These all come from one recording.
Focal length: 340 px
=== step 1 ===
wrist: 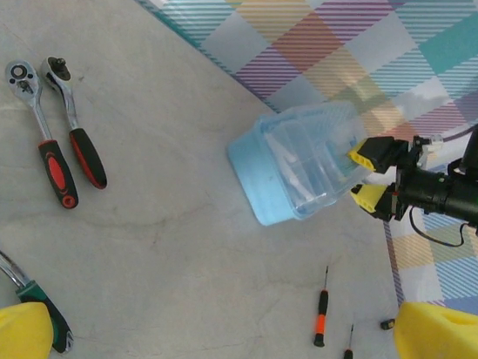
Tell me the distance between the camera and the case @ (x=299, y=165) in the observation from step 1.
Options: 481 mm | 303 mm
481 mm
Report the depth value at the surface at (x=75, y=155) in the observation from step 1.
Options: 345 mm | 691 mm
345 mm
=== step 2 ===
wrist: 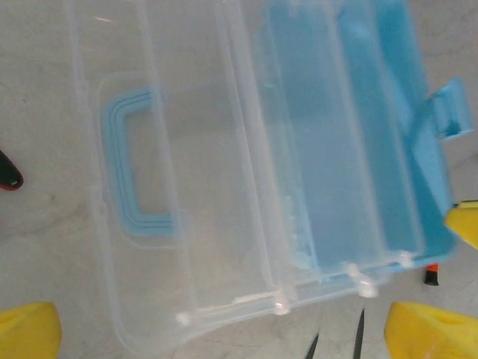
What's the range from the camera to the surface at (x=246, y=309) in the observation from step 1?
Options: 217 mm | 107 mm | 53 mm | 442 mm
442 mm
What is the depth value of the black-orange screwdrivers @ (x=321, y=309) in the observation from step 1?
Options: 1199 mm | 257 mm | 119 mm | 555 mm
555 mm
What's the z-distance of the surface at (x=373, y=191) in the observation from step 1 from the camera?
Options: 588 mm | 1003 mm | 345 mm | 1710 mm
588 mm
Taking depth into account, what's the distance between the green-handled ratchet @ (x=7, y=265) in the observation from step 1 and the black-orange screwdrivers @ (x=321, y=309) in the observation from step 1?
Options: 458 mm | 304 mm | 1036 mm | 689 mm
458 mm
